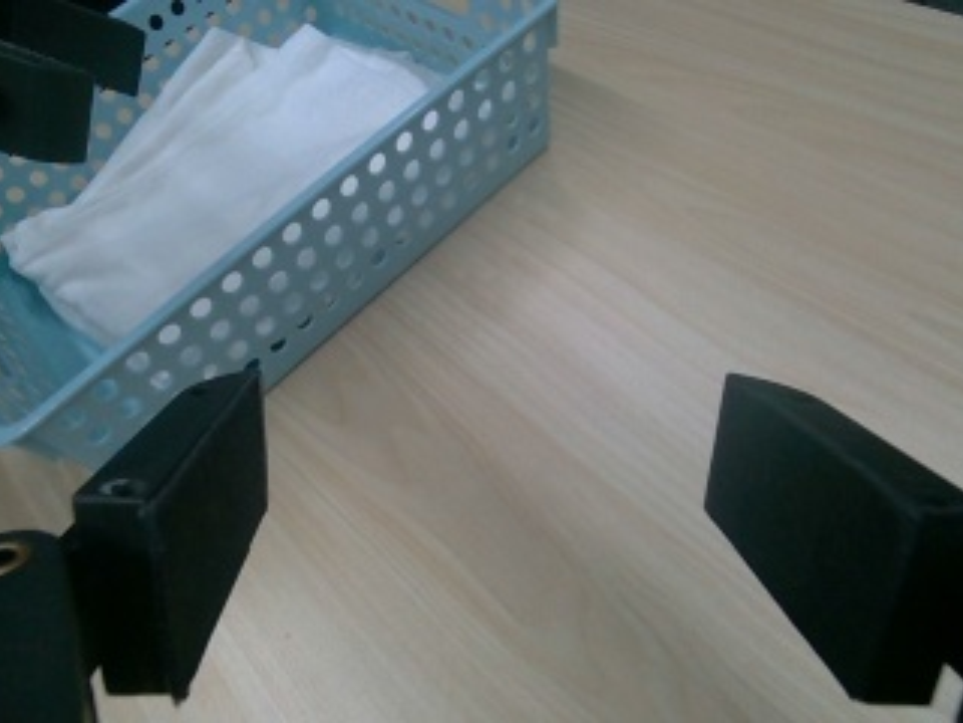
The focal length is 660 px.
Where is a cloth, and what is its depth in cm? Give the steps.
Position in the image: (263, 112)
Edges: (40, 286), (343, 43)
Size in pixels = √((343 - 40)² + (286 - 43)²) = 388 px
Real size ≈ 22.1 cm
Depth = focal length · real size / size in pixels = 660 · 22.1 / 388 = 37.6 cm
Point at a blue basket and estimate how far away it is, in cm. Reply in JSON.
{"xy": [341, 251], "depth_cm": 28.5}
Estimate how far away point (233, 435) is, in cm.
8.5
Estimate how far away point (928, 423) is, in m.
0.236
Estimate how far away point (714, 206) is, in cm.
30.5
